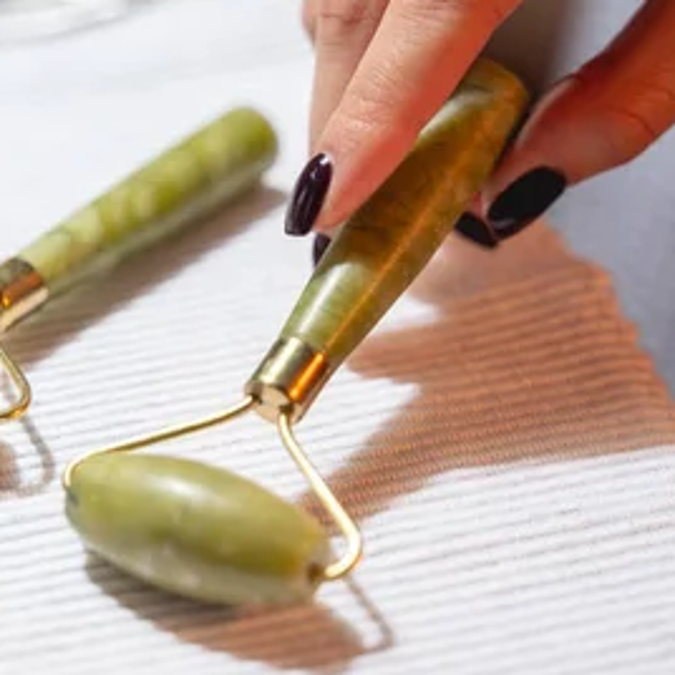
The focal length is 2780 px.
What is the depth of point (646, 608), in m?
0.515
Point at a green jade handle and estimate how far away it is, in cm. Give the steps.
Pixel: (391, 238)
Opposite edges: (263, 414), (512, 74)
Span in the image = sqrt((512 - 263)^2 + (414 - 74)^2) = 421 px
Actual span ≈ 8.3 cm
Distance from the camera = focal length * actual span / span in the image = 2780 * 8.3 / 421 = 54.8 cm
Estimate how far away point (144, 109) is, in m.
0.645
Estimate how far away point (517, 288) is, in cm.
58.7
